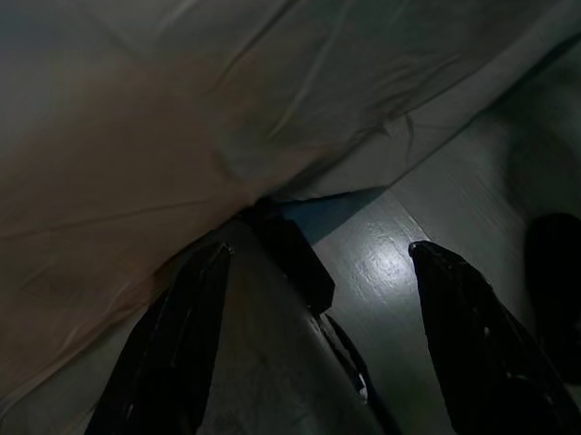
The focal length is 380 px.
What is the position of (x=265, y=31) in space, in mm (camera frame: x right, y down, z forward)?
(-6, -48, 97)

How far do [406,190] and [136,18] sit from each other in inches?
20.18

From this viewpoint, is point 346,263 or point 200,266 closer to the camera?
point 200,266

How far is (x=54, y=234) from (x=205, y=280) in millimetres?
63

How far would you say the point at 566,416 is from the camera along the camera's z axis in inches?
2.51

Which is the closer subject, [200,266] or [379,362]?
[200,266]

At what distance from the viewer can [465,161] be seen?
53.9 cm

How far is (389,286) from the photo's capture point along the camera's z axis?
21.13 inches

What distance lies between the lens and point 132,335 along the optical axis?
78 mm

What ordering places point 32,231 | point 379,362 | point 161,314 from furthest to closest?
1. point 379,362
2. point 32,231
3. point 161,314

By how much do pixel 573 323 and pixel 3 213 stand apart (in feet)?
1.984

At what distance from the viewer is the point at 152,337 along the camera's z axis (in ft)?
0.246

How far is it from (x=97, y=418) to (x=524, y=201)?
0.580 metres

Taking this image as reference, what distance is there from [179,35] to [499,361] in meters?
0.093

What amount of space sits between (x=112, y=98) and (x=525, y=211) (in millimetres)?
564

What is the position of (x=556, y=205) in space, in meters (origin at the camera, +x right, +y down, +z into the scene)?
(0.361, -0.016, 0.515)

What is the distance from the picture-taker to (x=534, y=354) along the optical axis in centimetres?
7.1

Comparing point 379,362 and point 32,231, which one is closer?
point 32,231

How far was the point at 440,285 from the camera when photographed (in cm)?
9.5

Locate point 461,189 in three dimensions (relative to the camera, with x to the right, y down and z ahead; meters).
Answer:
(0.241, -0.040, 0.536)

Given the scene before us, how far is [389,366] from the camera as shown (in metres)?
0.515

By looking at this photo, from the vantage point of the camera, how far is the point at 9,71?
72mm

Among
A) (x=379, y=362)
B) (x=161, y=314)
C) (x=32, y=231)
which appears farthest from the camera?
(x=379, y=362)
